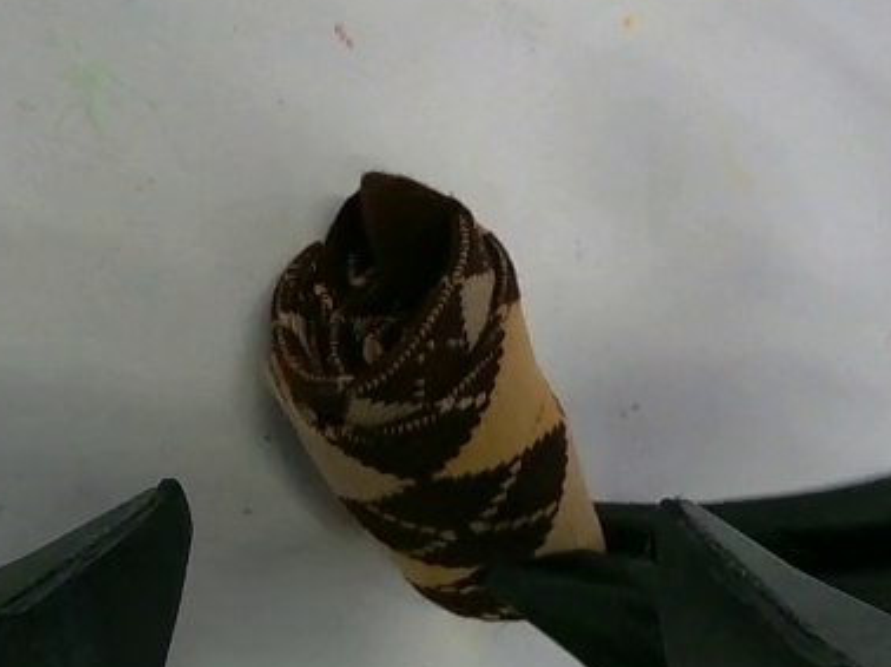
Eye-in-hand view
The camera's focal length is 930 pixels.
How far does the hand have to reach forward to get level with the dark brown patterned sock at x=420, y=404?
2.9 cm
